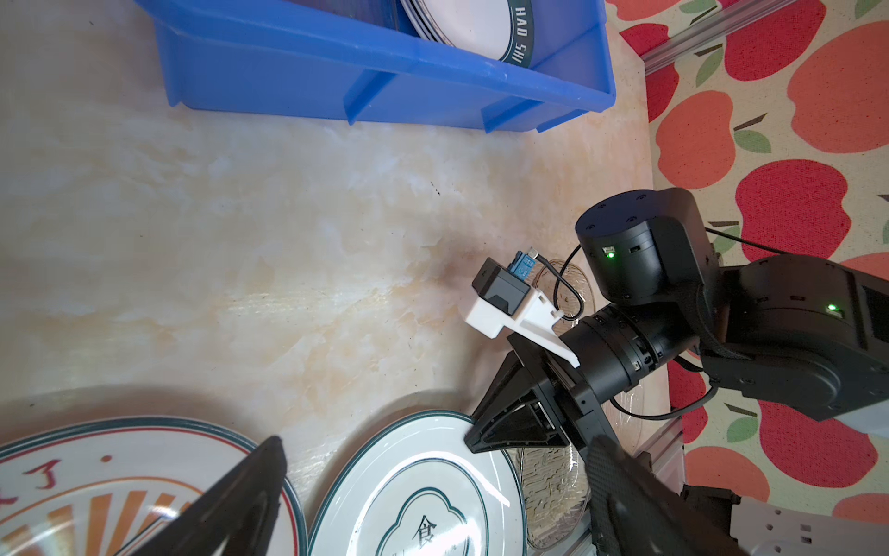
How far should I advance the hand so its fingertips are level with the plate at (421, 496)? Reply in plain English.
Moving straight along its axis, the tool tip reaches the level of the plate at (421, 496) after 8.6 centimeters.
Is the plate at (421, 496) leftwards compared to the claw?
yes
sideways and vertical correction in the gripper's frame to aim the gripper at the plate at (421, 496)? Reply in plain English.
The alignment correction needed for the plate at (421, 496) in the end effector's frame is 1.2 centimeters to the left and 17.4 centimeters down.
